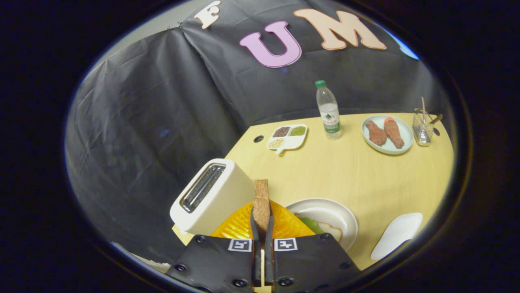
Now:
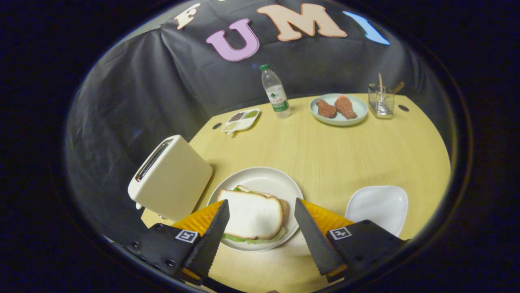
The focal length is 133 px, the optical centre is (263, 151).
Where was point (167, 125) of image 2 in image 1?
[202, 134]
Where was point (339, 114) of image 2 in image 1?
[388, 140]
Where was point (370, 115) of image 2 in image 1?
[414, 142]
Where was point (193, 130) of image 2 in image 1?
[230, 140]
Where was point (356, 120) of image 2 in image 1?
[404, 149]
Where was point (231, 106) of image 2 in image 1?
[270, 115]
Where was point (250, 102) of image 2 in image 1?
[291, 113]
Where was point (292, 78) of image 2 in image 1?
[336, 91]
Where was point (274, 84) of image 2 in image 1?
[328, 102]
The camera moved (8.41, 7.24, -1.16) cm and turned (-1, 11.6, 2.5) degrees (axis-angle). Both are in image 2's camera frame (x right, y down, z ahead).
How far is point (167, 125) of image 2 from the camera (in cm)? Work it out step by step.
In image 1: (202, 134)
Lens distortion: too large to triangulate
Depth ~ 68.5 cm
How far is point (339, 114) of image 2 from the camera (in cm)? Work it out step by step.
In image 1: (388, 140)
Lens distortion: too large to triangulate
Depth ~ 39.1 cm
